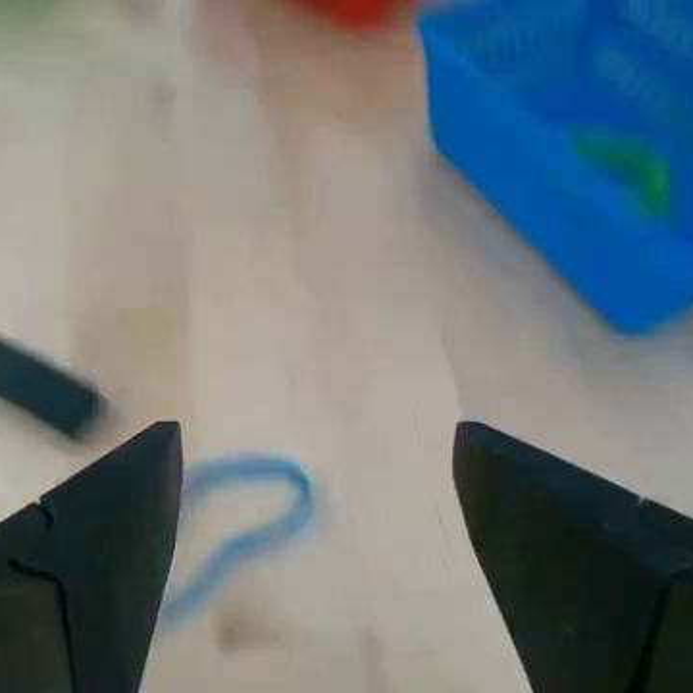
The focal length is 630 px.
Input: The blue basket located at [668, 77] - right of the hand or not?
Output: Yes
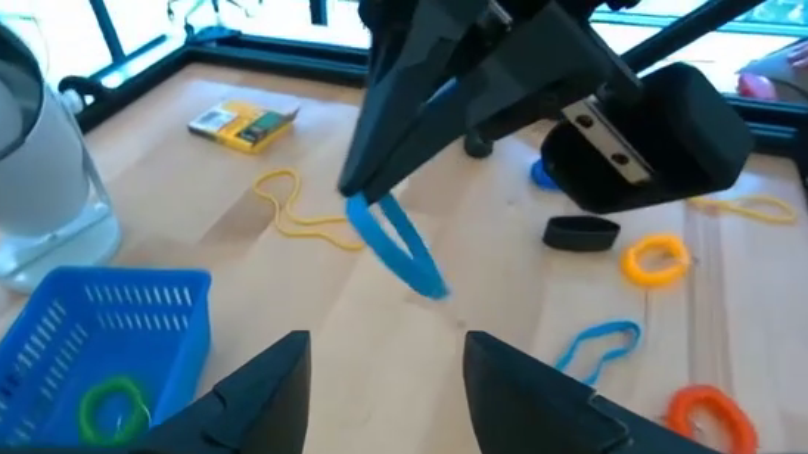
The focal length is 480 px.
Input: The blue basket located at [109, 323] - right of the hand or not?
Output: No
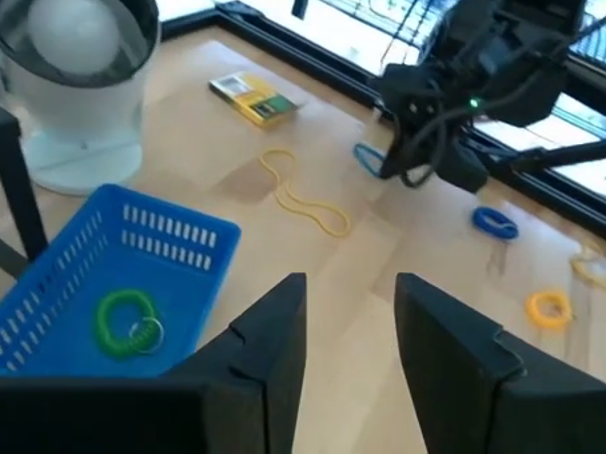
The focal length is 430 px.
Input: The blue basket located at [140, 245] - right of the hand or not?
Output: No
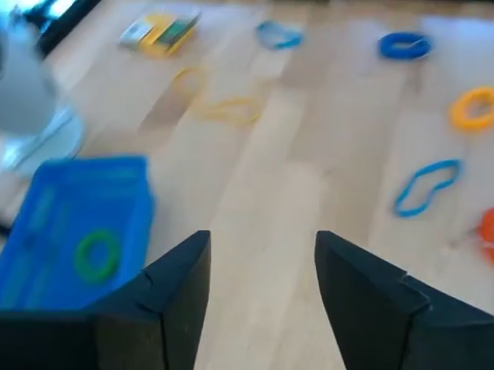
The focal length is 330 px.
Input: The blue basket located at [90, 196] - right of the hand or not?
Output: No
